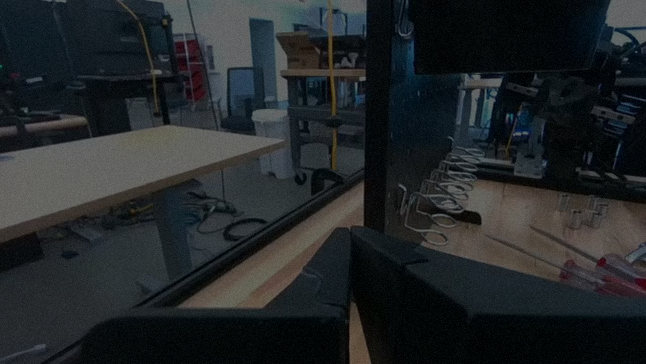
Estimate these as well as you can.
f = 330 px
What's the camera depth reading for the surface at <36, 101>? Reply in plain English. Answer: From the look of it, the surface at <36, 101> is 233.0 cm from the camera.
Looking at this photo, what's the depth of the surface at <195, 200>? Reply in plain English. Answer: The depth of the surface at <195, 200> is 318.0 cm.
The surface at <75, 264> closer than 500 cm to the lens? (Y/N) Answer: Y
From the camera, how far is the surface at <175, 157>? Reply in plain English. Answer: The z-distance from the camera to the surface at <175, 157> is 109.9 cm.
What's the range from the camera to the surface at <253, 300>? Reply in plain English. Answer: The surface at <253, 300> has a depth from the camera of 36.3 cm.
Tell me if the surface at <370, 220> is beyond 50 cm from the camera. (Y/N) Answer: N
